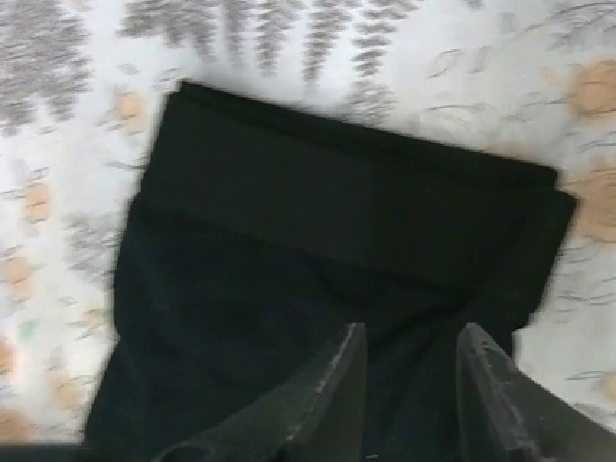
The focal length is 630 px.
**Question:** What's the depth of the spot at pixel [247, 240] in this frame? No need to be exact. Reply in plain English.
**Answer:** The camera sees the spot at pixel [247, 240] at a depth of 23 cm.

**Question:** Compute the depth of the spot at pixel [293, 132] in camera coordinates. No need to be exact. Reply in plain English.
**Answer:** From the viewpoint of this photo, the spot at pixel [293, 132] is 23 cm away.

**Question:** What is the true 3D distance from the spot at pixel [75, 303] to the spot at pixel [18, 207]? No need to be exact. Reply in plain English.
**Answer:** The actual distance between the spot at pixel [75, 303] and the spot at pixel [18, 207] is close to 5 cm.

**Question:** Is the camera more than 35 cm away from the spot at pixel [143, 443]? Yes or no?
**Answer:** no

